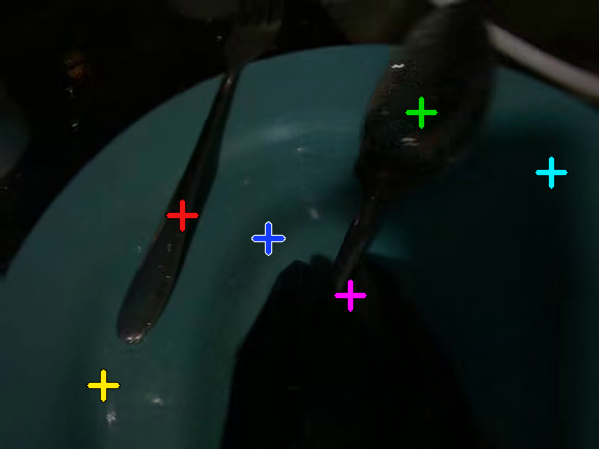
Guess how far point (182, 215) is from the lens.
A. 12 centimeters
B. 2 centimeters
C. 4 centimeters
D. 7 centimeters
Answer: A
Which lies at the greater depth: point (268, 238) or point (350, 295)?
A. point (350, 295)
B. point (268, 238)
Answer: B
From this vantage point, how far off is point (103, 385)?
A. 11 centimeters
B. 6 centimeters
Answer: A
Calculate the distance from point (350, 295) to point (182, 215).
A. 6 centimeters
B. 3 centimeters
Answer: A
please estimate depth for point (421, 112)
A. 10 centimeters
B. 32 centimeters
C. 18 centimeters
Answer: A
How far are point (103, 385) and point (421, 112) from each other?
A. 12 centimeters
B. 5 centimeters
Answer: A
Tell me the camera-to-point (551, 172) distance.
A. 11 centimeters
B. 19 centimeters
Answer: A
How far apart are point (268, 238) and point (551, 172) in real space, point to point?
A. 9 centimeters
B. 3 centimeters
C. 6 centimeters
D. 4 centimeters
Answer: A
